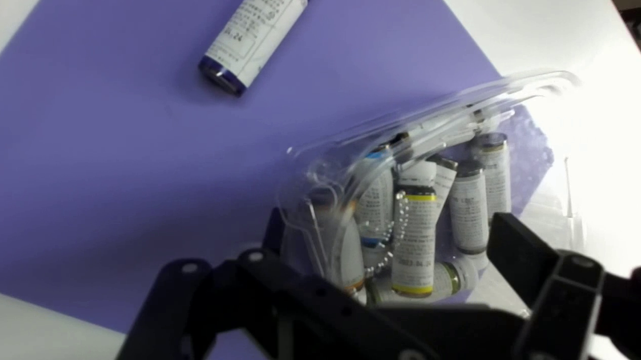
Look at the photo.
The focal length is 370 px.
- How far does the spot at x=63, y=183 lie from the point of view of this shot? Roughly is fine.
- 17 cm
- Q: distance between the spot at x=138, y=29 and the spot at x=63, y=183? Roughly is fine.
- 8 cm
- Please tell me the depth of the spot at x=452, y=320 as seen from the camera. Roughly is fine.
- 9 cm
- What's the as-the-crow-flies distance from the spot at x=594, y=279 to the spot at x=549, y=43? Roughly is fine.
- 23 cm
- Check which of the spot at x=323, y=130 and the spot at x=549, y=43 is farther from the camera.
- the spot at x=549, y=43
